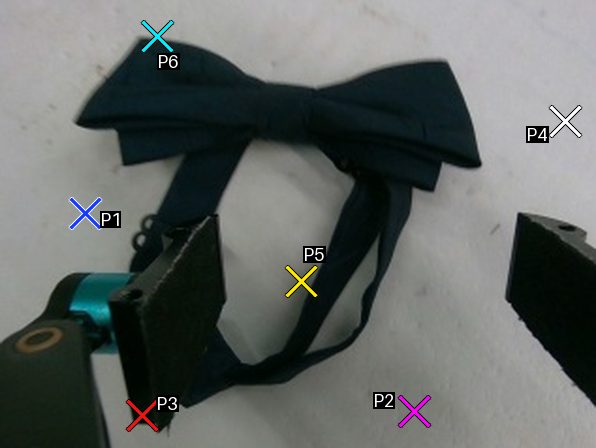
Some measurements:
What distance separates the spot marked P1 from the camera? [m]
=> 0.144
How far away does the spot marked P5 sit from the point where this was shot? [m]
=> 0.133
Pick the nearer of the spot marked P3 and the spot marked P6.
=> spot marked P3
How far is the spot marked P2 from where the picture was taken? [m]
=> 0.121
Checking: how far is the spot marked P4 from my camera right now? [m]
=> 0.140
